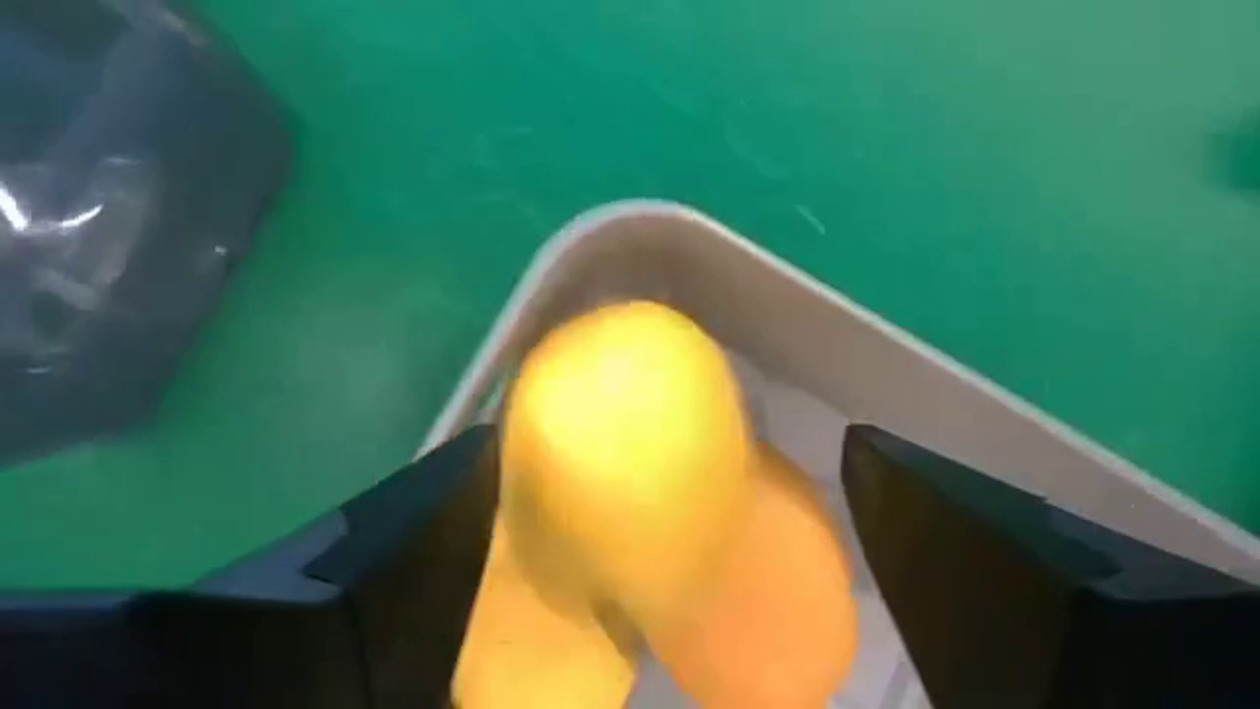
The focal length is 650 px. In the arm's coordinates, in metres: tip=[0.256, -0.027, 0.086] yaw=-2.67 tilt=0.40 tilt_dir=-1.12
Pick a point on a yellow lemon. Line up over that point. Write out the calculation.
Yellow lemon: at (627, 463)
Spot straight below the gripper: (689, 459)
Offset right in the image ≈ -0.010 m
Offset up in the image ≈ 0.000 m
Image right, in the arm's axes = (cos(yaw), sin(yaw)) = (cos(-2.67), sin(-2.67)) = (-0.891, -0.454)
Image up, in the arm's axes = (-sin(yaw), cos(yaw)) = (0.454, -0.891)
Move = offset right · image right + offset up · image up = -0.010 · (-0.891, -0.454) + 0.000 · (0.454, -0.891) = (0.009, 0.005) m
Target = tip + move = (0.256, -0.027) + (0.009, 0.005) = (0.265, -0.022) m
Distance to move = √(0.009² + 0.005²) = 0.010 m
Lined up already (within 0.02 m)? 0.010 < 0.02, so yes
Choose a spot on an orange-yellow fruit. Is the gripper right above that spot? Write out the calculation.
Orange-yellow fruit: at (788, 589)
Spot straight below the gripper: (689, 459)
Offset right in the image ≈ 0.031 m
Offset up in the image ≈ -0.039 m
Image right, in the arm's axes = (cos(yaw), sin(yaw)) = (cos(-2.67), sin(-2.67)) = (-0.891, -0.454)
Image up, in the arm's axes = (-sin(yaw), cos(yaw)) = (0.454, -0.891)
Move = offset right · image right + offset up · image up = 0.031 · (-0.891, -0.454) + (-0.039) · (0.454, -0.891) = (-0.045, 0.021) m
Target = tip + move = (0.256, -0.027) + (-0.045, 0.021) = (0.211, -0.006) m
Distance to move = √((-0.045)² + 0.021²) = 0.050 m
Lined up (within 0.02 m)? 0.050 ≥ 0.02, so no
